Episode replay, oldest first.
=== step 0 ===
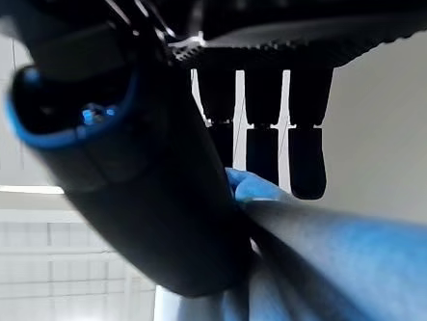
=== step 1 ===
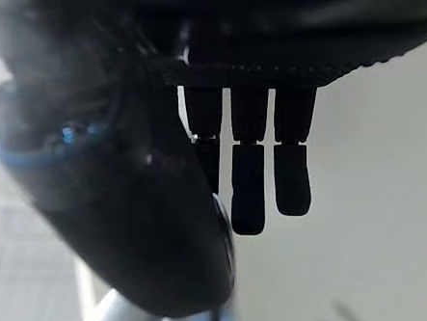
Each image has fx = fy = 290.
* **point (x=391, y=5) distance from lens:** 7.0 cm
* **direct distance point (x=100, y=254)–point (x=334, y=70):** 8.9 cm
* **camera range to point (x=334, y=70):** 9.6 cm
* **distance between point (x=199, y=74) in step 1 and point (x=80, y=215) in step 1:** 5.5 cm
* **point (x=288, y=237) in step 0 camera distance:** 6.6 cm
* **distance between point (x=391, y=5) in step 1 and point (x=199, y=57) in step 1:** 4.8 cm
